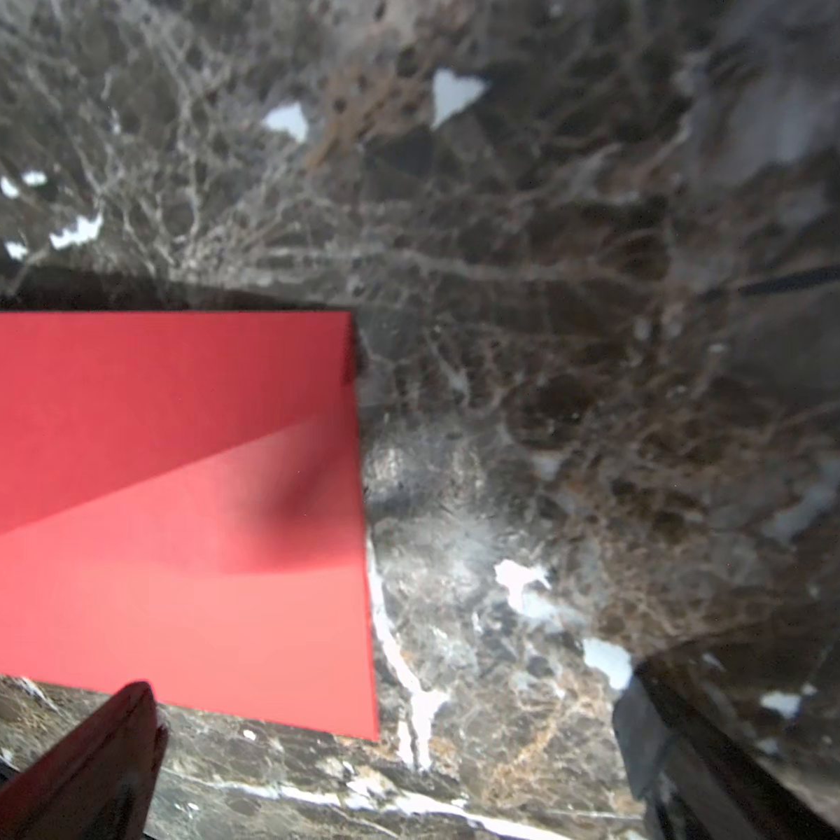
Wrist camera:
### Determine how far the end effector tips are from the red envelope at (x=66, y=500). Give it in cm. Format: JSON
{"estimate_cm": 8.5}

